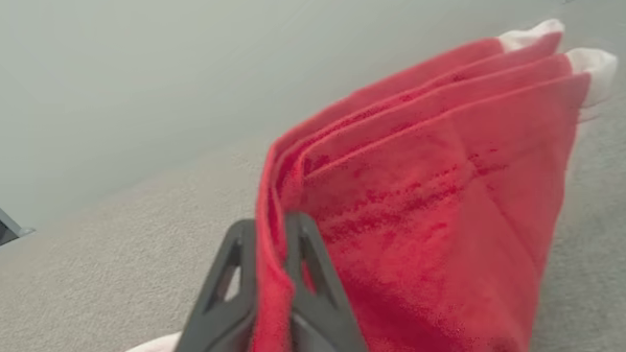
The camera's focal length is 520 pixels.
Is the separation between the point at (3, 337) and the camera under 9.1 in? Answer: Nope.
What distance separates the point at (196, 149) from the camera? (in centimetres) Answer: 77.3 cm.
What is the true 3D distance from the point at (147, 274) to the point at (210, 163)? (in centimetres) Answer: 12.7 cm.
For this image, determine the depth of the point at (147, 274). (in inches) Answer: 12.5 in.
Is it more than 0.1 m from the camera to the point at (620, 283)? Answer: Yep.
